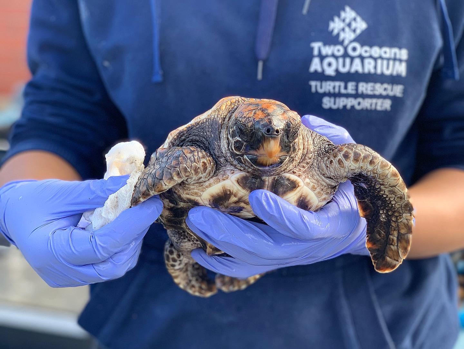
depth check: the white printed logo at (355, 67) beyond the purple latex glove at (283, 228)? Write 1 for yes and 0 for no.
1
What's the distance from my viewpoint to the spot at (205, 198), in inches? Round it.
18 in
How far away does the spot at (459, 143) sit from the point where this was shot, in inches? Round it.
22 in
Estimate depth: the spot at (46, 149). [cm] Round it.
59 cm
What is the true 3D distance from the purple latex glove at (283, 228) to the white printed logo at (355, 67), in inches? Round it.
7 in
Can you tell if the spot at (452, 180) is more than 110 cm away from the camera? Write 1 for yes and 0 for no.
0
